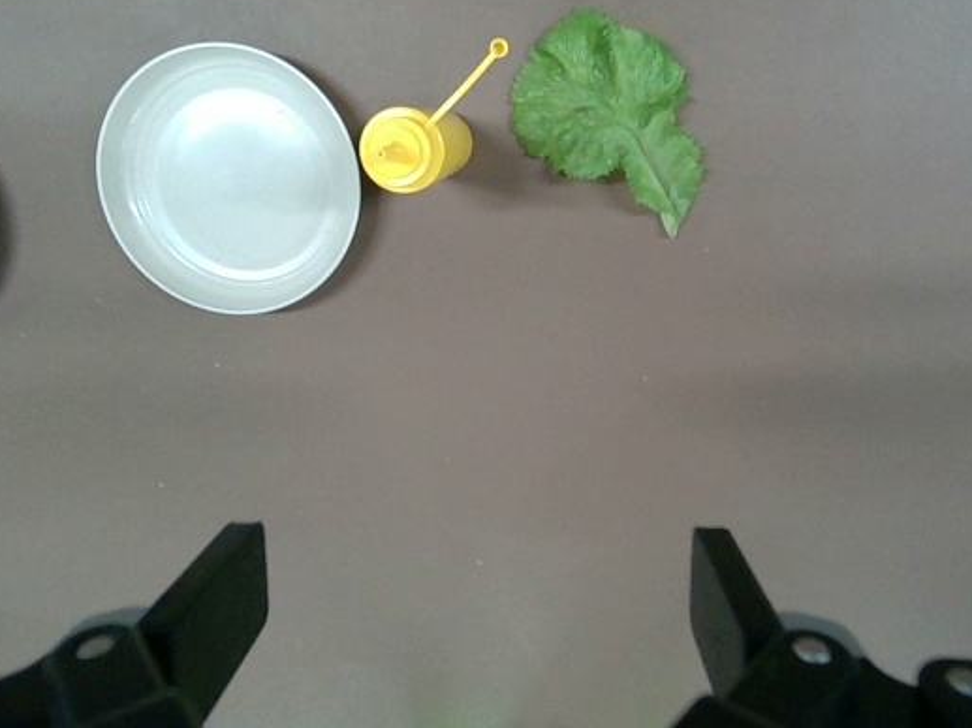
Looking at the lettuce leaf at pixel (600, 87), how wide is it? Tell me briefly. Somewhere near 0.142 meters.
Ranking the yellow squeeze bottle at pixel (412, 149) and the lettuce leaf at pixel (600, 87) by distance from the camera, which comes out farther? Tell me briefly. My answer is the lettuce leaf.
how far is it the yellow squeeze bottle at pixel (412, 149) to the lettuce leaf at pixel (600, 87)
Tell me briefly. Somewhere around 0.178 meters.
